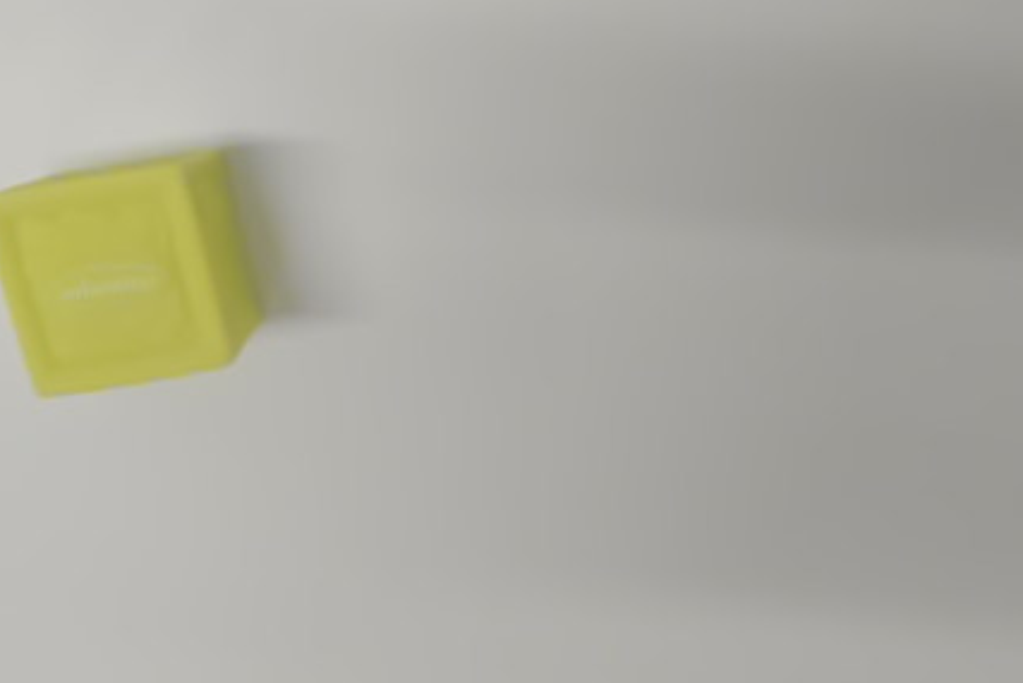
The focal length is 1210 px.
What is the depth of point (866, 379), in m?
0.390
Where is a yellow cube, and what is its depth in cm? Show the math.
Position in the image: (123, 267)
Endpoints: (9, 301), (242, 247)
Span in pixels = sqrt((242 - 9)^2 + (301 - 247)^2) = 239 px
Actual span ≈ 6.6 cm
Depth = focal length * actual span / span in pixels = 1210 * 6.6 / 239 = 33.4 cm
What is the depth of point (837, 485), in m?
0.401
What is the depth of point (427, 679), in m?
0.419
